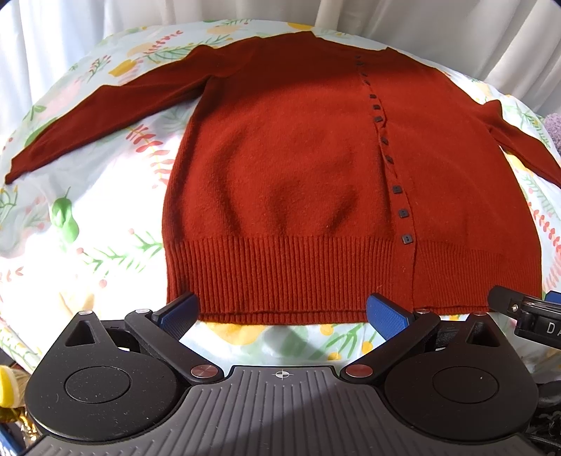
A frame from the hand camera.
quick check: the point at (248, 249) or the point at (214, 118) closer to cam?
The point at (248, 249).
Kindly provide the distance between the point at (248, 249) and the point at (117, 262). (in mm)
Around 125 millimetres.
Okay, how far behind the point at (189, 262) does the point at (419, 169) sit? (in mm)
Around 62 millimetres.
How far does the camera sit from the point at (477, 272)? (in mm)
Around 224 millimetres.
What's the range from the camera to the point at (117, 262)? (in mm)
Around 209 millimetres.
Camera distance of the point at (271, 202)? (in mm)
Around 245 millimetres.
